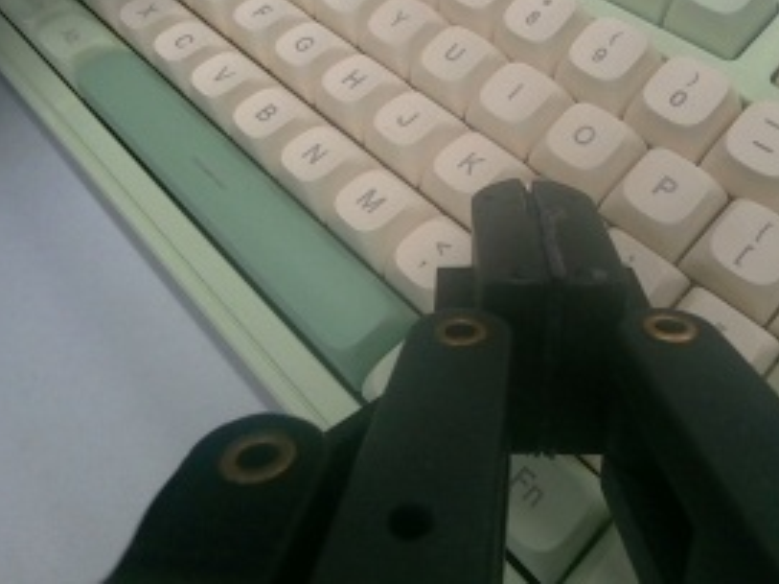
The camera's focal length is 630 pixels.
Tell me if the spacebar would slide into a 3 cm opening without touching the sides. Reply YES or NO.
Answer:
YES
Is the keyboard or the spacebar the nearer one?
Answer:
spacebar
